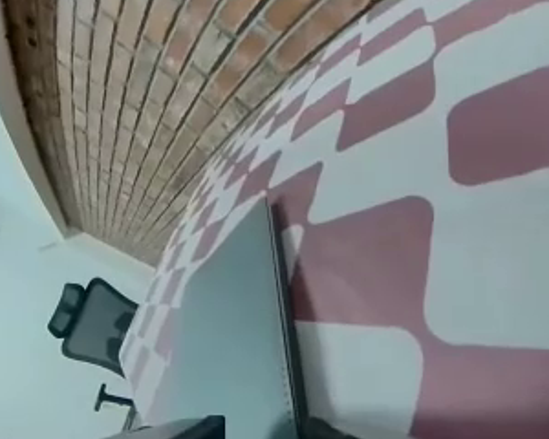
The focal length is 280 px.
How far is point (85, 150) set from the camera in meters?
1.032

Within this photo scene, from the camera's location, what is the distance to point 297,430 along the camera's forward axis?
97 millimetres

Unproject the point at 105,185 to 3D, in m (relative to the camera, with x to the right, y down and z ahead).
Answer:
(-0.848, -0.200, 1.290)

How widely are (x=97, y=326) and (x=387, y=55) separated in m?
1.810

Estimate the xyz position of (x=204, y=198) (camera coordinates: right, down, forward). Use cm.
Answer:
(-14.8, -4.7, 58.5)

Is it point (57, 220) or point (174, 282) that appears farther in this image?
point (57, 220)

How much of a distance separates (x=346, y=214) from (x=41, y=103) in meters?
1.166

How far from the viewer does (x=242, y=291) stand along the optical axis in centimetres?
18.3

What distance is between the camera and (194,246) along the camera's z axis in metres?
0.427

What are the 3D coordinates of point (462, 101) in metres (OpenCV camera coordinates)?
(0.101, -0.068, 0.137)

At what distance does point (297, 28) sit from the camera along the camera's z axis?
44.5cm

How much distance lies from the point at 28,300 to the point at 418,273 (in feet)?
10.781

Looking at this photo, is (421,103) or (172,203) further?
(172,203)

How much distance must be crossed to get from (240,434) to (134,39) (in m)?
0.723

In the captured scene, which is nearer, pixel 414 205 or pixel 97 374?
pixel 414 205

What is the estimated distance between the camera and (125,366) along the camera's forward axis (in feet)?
1.396

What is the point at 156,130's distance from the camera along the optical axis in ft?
2.630

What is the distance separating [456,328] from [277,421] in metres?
0.087

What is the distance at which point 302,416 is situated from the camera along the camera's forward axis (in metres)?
0.103

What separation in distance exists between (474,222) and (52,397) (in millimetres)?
3484

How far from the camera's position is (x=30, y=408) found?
5.886 feet

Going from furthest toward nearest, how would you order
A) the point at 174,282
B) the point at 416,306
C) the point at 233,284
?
1. the point at 174,282
2. the point at 233,284
3. the point at 416,306

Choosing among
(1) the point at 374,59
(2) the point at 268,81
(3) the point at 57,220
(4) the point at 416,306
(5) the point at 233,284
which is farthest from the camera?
(3) the point at 57,220
